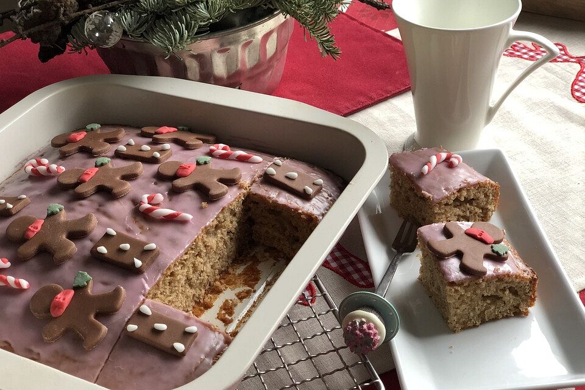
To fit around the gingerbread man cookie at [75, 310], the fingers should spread 53 mm.
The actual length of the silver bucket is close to 159 mm.
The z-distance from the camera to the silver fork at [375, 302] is 613 mm.
